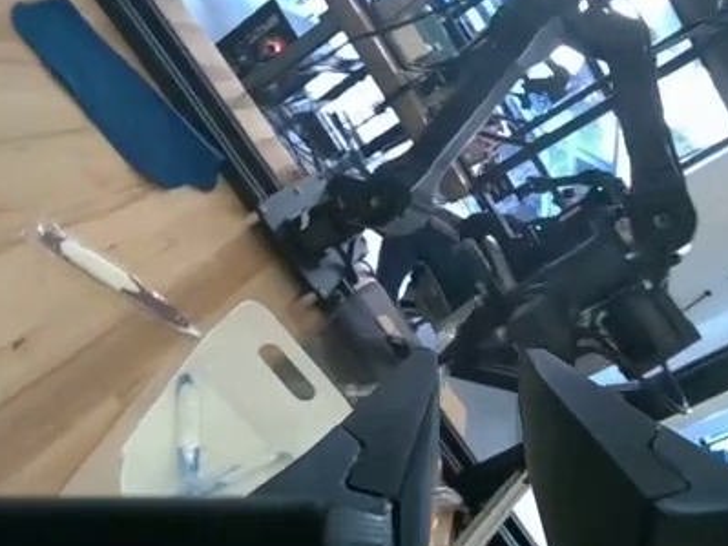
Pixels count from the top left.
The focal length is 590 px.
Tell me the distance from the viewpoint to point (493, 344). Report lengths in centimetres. 54.9 cm
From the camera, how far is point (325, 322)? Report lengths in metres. 0.674 m
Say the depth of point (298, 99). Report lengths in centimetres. 278.0 cm
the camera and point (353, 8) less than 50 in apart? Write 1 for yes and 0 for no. 0
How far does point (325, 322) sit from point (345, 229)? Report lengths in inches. 4.2 in
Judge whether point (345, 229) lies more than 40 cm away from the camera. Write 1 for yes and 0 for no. 1
